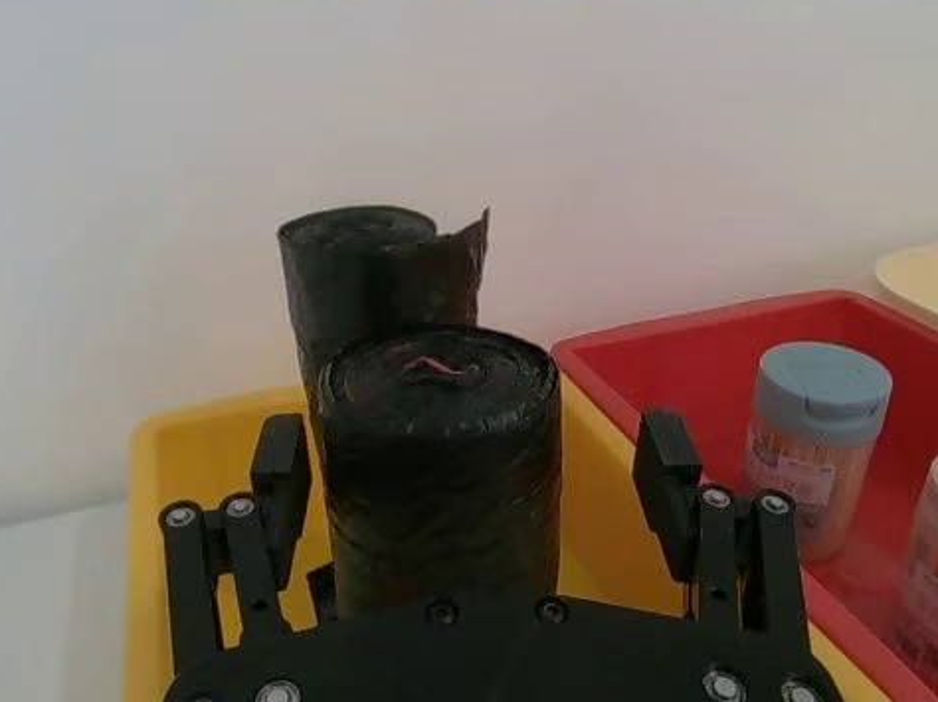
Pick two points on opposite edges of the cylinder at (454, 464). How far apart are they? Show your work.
Physical size: about 4.7 cm
Endpoints: (326, 478), (558, 454)
Size in pixels = sqrt((558 - 326)^2 + (478 - 454)^2) = 233 px
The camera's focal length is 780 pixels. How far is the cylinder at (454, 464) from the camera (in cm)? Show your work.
Depth = focal length * physical size / size in pixels = 780 * 4.7 / 233 = 15.7 cm
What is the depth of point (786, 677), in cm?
10.3
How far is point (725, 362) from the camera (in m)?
0.401
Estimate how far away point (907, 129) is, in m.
0.471
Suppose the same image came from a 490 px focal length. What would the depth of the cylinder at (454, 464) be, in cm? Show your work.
Depth = focal length * physical size / size in pixels = 490 * 4.7 / 233 = 9.9 cm
